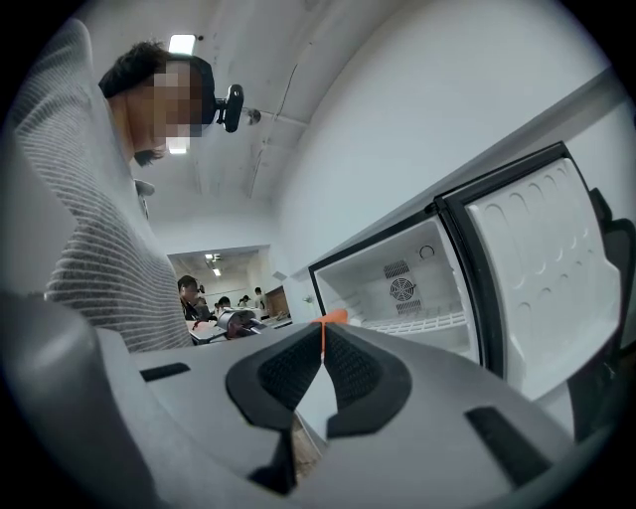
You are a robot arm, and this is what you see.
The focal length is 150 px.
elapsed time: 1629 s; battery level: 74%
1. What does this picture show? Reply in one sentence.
A wide-angle view from a gripper with dark jaws shows a person in a striped top leaning in on the left, an open cooling appliance with a white interior on the right, and more people in the room behind.
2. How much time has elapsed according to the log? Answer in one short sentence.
The elapsed time is 1629 s.
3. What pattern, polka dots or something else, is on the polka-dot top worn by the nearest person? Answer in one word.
Stripes
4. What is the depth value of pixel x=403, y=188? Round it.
36 in
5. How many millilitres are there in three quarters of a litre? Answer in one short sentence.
Three quarters of a litre is 750 millilitres.
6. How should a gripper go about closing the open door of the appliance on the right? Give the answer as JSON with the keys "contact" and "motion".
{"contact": "the outer side or free edge of the door", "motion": "push gently, swinging it on its hinge until it meets the frame"}
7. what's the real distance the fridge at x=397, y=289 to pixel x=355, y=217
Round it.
38 in
